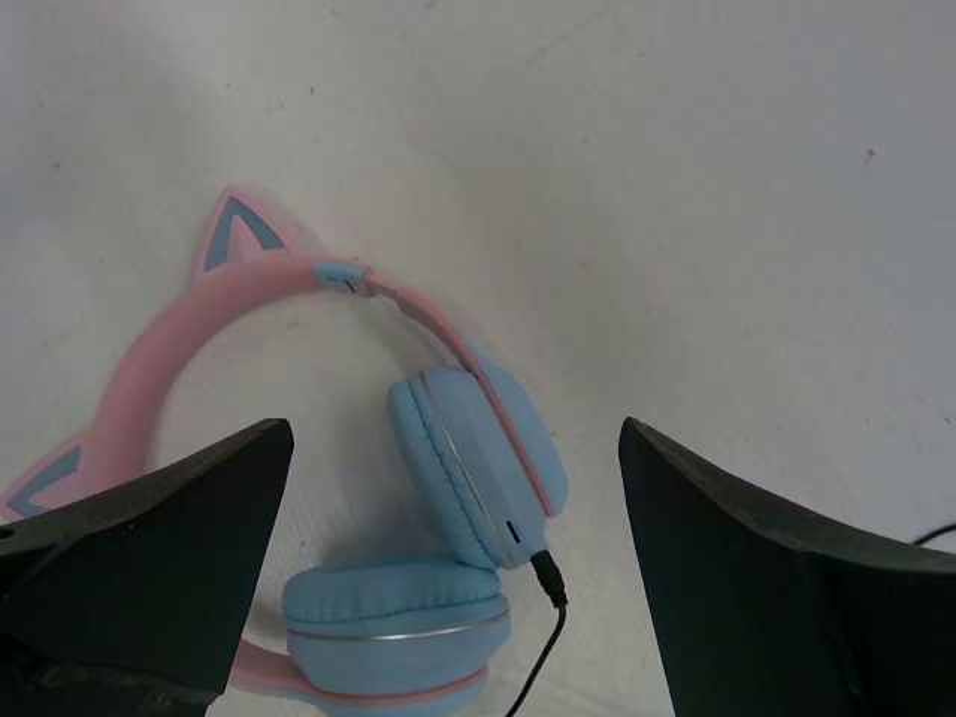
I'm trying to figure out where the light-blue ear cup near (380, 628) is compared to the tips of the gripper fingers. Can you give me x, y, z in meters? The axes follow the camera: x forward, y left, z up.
(0.047, 0.027, -0.071)

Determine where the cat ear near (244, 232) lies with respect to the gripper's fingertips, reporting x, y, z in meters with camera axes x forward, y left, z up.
(0.121, 0.102, 0.079)

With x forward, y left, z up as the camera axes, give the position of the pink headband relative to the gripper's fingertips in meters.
(0.114, 0.095, 0.058)

